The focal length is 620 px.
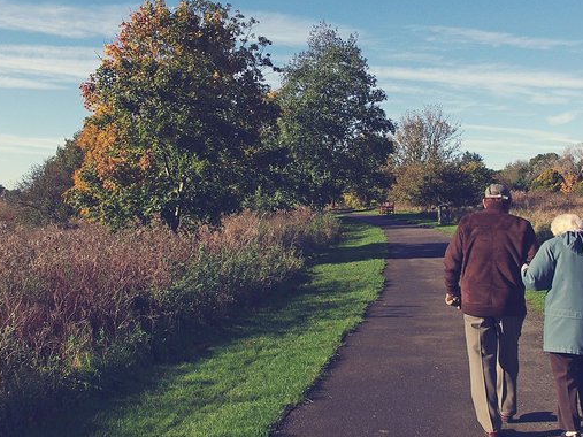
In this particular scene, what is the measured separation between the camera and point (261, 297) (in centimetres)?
1207

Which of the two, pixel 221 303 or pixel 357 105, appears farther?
pixel 357 105

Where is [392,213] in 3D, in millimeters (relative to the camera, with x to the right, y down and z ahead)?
(9148, -464, 55831)

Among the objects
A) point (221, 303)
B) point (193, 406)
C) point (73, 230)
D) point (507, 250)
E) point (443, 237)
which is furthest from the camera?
point (443, 237)

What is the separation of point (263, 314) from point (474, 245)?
6141 millimetres

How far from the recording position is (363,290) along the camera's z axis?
13.3m

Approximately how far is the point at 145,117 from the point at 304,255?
6762 millimetres

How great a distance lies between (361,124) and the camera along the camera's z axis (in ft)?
119

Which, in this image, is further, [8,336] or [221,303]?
[221,303]

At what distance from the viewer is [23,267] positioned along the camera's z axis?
28.9 feet

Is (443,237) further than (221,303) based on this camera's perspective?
Yes

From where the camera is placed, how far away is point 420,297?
12430 millimetres

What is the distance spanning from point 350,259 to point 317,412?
14.3 m

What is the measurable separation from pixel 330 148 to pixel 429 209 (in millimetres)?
10922

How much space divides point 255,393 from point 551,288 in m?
3.15

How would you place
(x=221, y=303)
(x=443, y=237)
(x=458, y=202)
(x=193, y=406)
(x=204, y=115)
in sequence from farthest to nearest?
(x=458, y=202) → (x=443, y=237) → (x=204, y=115) → (x=221, y=303) → (x=193, y=406)

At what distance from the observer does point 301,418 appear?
5695 mm

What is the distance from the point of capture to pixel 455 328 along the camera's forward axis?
9.44 m

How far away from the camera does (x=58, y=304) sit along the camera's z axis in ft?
26.8

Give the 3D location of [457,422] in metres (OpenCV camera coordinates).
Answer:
(1.49, 1.83, 5.49)

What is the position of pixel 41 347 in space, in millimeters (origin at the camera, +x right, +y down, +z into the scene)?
(-2824, 1466, 7037)

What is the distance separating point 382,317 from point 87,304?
476 centimetres

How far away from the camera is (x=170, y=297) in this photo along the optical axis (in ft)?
31.3
